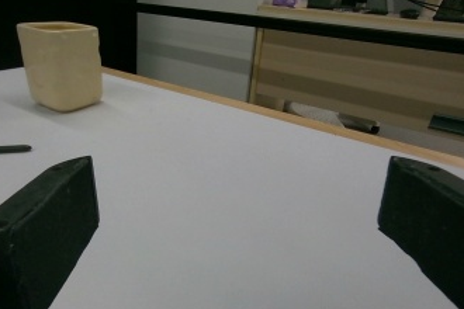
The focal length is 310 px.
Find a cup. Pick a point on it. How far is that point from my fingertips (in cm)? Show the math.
Where the fingertips would meet: pixel (234, 166), depth: about 11.2 cm
Cup: pixel (58, 42), depth: about 37.9 cm
Ahead = object depth - fingertip depth = 37.9 - 11.2 = 26.7 cm
Right of the fingertips: about -19.8 cm
Down from the fingertips: about -13.9 cm
Straight-line distance = sqrt(ahead^2 + right^2 + down^2) = sqrt(26.7^2 + (-19.8)^2 + (-13.9)^2) = 36.0 cm
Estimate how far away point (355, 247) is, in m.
0.23
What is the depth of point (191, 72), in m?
1.72
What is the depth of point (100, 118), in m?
0.42
